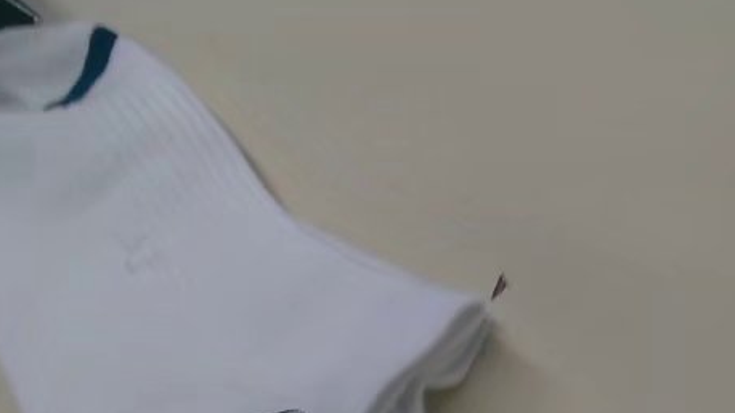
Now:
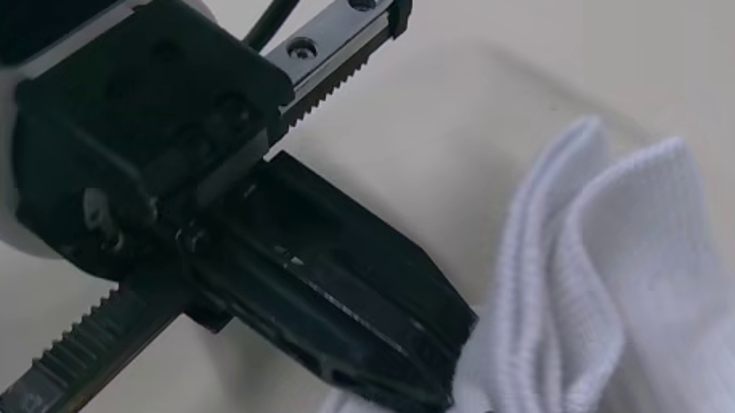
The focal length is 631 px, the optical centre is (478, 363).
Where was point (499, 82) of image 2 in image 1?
out of view
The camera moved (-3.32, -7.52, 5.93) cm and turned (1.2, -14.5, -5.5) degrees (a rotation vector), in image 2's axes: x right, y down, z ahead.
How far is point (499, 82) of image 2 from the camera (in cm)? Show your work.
Same point in image 1: out of view, so can't triangulate
Depth ~ 20.7 cm
